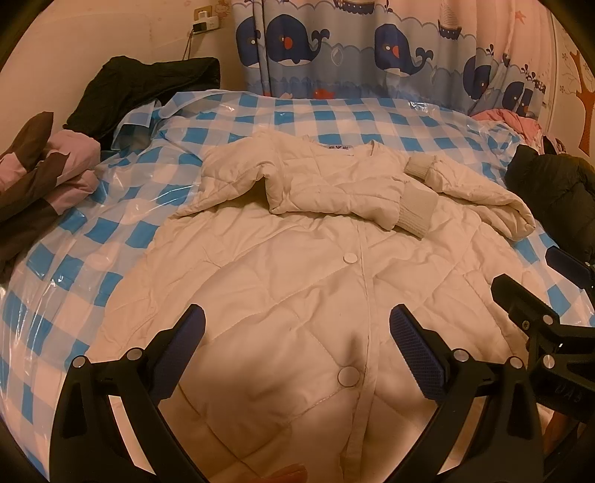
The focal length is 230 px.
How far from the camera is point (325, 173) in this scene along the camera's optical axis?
12.37 inches

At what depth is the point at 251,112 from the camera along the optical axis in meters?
0.59

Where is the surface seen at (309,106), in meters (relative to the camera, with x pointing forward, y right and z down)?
(0.646, 0.047, -0.438)

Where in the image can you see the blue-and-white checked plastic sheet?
[93, 230]

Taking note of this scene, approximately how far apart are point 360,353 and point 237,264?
0.436 ft

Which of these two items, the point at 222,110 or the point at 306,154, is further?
the point at 222,110

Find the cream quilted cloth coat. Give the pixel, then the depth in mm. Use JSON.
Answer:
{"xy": [298, 282], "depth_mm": 196}

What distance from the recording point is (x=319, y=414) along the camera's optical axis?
115 mm

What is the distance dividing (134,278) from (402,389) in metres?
0.27

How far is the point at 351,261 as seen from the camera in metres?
0.21

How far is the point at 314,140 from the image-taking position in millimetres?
522

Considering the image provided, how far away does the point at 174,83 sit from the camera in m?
0.52

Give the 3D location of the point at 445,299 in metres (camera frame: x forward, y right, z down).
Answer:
(0.187, 0.149, 0.056)

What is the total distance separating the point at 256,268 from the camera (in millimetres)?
205

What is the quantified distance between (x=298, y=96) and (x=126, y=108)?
0.63 m

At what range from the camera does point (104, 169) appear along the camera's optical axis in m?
0.36

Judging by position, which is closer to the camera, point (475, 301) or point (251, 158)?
point (475, 301)

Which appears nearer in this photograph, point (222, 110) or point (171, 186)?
point (171, 186)

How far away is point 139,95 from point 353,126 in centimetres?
63.9
